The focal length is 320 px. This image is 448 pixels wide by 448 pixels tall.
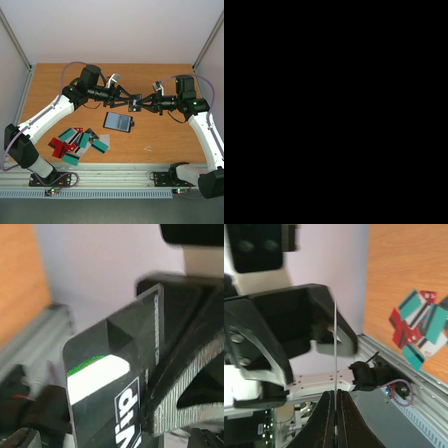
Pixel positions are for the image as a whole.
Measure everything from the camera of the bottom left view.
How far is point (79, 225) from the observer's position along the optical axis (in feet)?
2.05

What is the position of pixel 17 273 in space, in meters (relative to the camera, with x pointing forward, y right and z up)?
(0.563, -0.166, 0.109)

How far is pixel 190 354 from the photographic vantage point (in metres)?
0.13

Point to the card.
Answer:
[110,408]

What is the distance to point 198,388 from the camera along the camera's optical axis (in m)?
0.16

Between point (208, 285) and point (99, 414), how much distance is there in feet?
0.31

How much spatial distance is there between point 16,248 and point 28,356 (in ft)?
0.64

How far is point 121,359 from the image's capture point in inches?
3.92

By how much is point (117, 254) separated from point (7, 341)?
270 mm

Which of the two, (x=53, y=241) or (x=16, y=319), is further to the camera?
(x=53, y=241)

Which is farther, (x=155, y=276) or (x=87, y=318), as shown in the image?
(x=87, y=318)

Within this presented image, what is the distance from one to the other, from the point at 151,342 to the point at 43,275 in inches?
22.18

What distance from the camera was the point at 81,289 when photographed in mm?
708

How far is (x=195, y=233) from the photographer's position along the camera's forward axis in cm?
15.7

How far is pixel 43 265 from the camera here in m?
0.64

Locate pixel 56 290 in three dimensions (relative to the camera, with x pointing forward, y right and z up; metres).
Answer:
(0.725, -0.125, 0.103)

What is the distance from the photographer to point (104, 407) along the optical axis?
0.319 ft

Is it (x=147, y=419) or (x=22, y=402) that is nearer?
(x=147, y=419)
